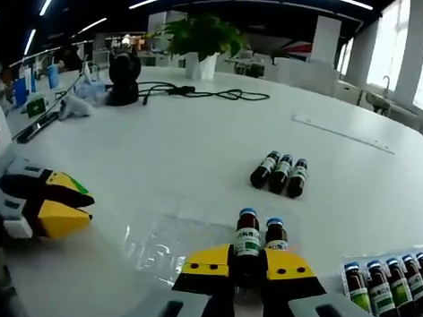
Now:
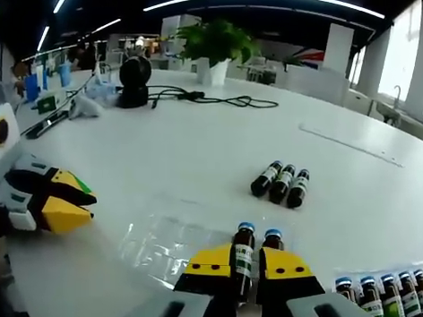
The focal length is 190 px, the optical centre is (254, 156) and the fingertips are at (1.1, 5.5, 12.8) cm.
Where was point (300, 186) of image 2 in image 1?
[299, 175]
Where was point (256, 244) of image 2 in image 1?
[260, 230]
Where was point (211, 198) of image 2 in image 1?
[209, 191]
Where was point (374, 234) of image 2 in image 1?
[374, 219]
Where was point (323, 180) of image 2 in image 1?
[321, 169]
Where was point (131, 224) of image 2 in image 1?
[128, 225]
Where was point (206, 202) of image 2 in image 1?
[204, 196]
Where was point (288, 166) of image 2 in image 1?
[285, 156]
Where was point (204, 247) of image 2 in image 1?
[205, 243]
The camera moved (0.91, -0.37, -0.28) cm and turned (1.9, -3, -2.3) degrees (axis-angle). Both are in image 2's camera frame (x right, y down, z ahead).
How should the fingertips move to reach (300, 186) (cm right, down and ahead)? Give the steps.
In image 1: (299, 175)
Lens distortion: small
Without the rotation = (299, 175) rotated by (-1.9, 3, 2.3) degrees = (309, 184)
Shift in x = 309 − 300 = 9 px, too small to triangulate
Estimated depth ≈ 22.2 cm
Right of the camera ≈ 5.5 cm
Down from the camera ≈ 3.6 cm
Offset = (right, down, depth) − fingertips = (5.5, 3.6, 22.2) − (1.1, 5.5, 12.8) = (4.4, -1.9, 9.4) cm
Between the fingers? no
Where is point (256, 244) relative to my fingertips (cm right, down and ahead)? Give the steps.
In image 1: (260, 230)
Lens distortion: small
Without the rotation = (260, 230) rotated by (-1.9, 3, 2.3) degrees = (267, 238)
Shift in x = 267 − 256 = 11 px
Pixels from centre = 267 − 254 = 13 px
Depth = (focal length × move right − pixels from centre × move ahead) ÷ shift = (190 × 0.91 − 13 × (-0.28)) ÷ 11 = (172.9 − (-3.64)) ÷ 11 = 176.54 ÷ 11 = 16.0 cm
Right of the camera ≈ 0.2 cm
Down from the camera ≈ 8.0 cm
Offset = (right, down, depth) − fingertips = (0.2, 8.0, 16.0) − (1.1, 5.5, 12.8) = (-0.9, 2.5, 3.2) cm
Between the fingers? no
